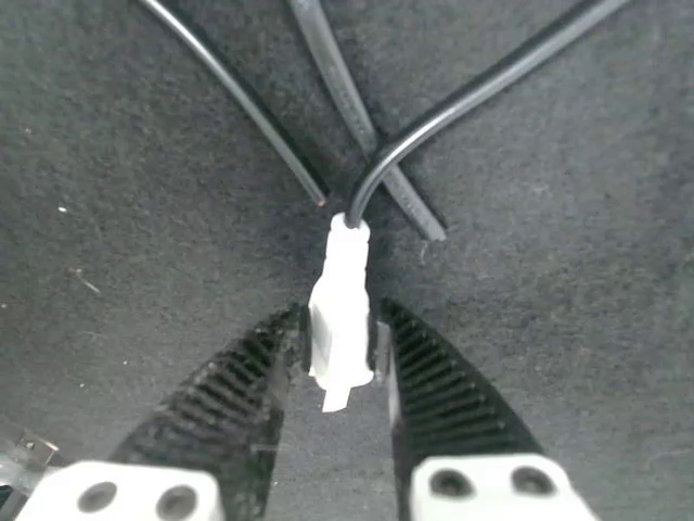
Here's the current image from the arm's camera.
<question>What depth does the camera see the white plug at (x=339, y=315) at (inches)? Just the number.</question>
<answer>4.6</answer>
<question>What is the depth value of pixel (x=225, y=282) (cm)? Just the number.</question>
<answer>12.9</answer>
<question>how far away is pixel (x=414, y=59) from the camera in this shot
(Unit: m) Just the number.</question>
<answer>0.090</answer>
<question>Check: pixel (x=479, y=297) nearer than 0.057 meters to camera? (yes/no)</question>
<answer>no</answer>
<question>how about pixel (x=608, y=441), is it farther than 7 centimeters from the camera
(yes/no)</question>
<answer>yes</answer>
